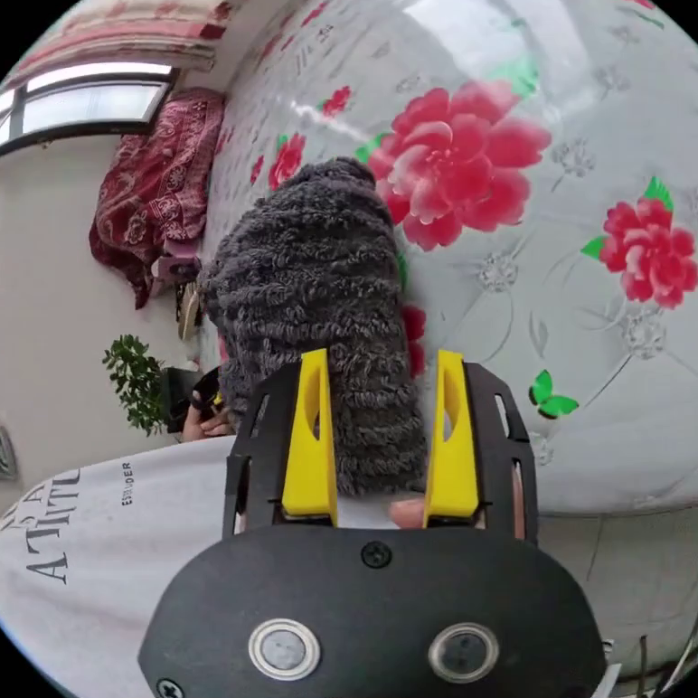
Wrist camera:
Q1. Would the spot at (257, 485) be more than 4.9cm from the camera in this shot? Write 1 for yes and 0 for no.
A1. 1

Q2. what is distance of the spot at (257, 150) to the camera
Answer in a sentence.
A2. From where the picture was taken, the spot at (257, 150) is about 52.3cm away.

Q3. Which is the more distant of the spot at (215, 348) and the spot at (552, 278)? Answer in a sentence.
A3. Out of the spot at (215, 348) and the spot at (552, 278), the one further from the camera is the spot at (215, 348).

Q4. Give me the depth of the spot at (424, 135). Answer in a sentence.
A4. The spot at (424, 135) appears at a camera distance of 19.2cm.

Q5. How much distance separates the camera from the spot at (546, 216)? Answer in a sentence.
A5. The camera sees the spot at (546, 216) at a depth of 12.8cm.

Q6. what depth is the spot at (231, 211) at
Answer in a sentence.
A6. The camera depth at the spot at (231, 211) is 65.2cm.

